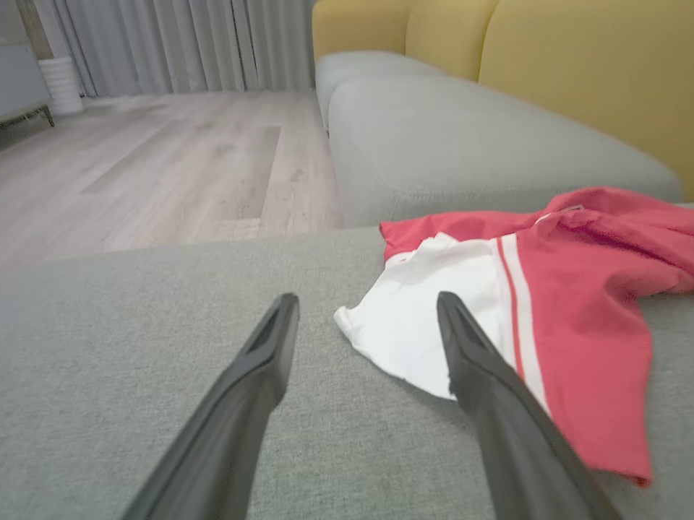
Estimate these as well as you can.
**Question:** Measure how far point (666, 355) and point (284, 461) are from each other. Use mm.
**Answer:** 222

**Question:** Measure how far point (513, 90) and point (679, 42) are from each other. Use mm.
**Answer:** 588

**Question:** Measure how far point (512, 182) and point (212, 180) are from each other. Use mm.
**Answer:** 1244

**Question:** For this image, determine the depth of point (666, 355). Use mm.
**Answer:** 190

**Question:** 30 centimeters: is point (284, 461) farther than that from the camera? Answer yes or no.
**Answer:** No.

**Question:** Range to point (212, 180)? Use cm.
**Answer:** 147.5

